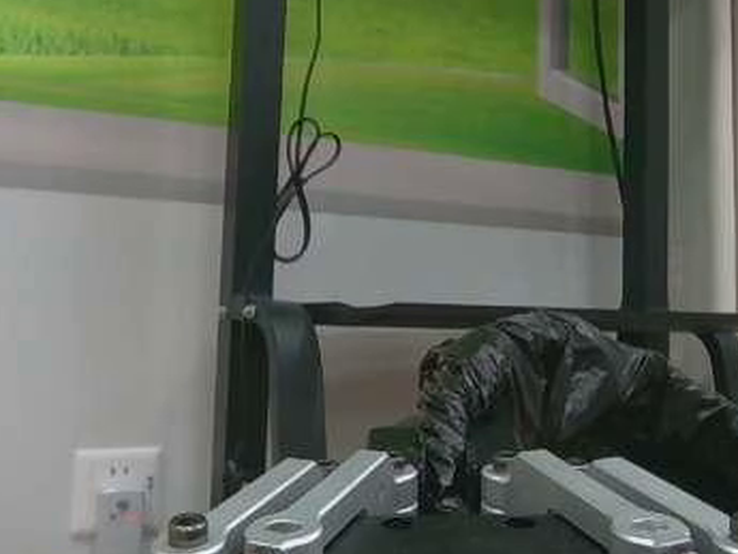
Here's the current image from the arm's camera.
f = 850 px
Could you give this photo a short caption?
Metal gripper facing a black frame and crumpled plastic
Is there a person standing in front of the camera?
No, nobody is visible.
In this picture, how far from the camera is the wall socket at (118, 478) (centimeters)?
It's 85.0 cm away.
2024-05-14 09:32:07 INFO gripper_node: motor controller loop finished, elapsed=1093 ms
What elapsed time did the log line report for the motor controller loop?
The log line reported an elapsed time of 1093 ms.
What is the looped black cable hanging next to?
It is hanging next to a dark upright post of the frame.
